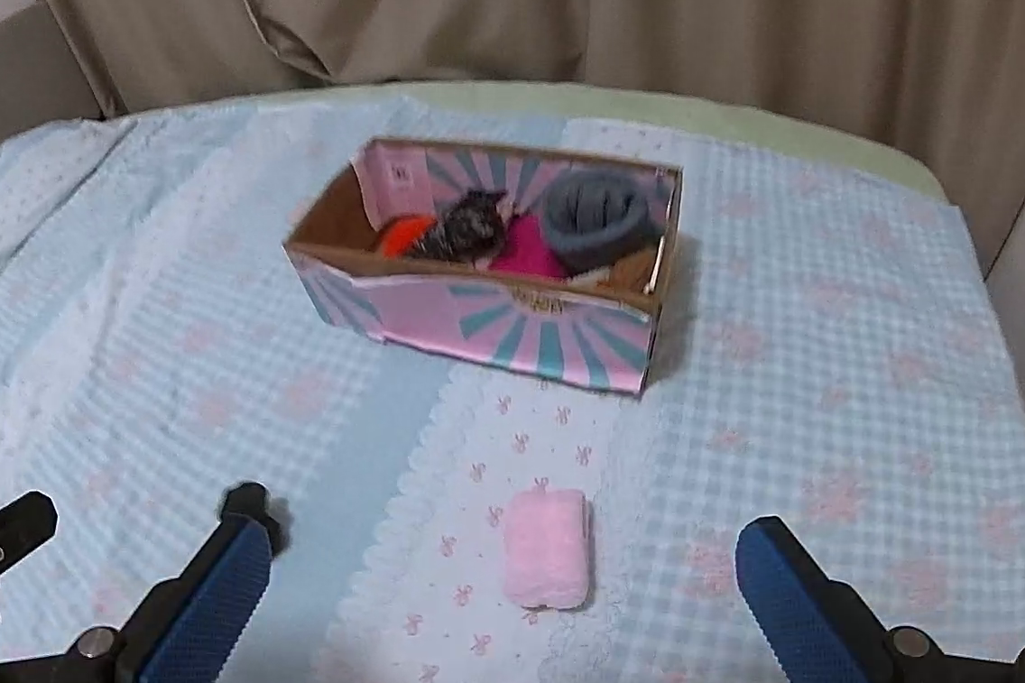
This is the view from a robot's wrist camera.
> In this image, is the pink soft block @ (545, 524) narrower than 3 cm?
no
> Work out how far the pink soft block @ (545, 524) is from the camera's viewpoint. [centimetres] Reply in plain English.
About 33.9 cm from the camera.
